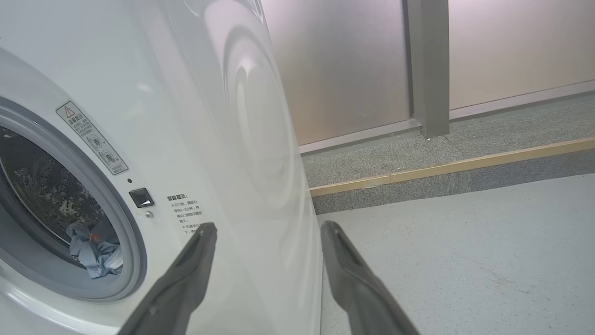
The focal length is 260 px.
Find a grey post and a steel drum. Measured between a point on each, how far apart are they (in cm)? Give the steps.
Grey post: pixel (428, 64), depth ≈ 91.3 cm
Steel drum: pixel (46, 187), depth ≈ 48.1 cm
Gap in the image plane ≈ 107.4 cm
Depth gap = 91.3 − 48.1 = 43.2 cm
Straight-line distance = √(gap in the image plane² + depth gap²) = √(107.4² + 43.2²) = 115.8 cm
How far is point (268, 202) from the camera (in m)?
0.393
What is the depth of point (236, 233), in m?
0.282
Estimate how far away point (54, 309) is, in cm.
48.7
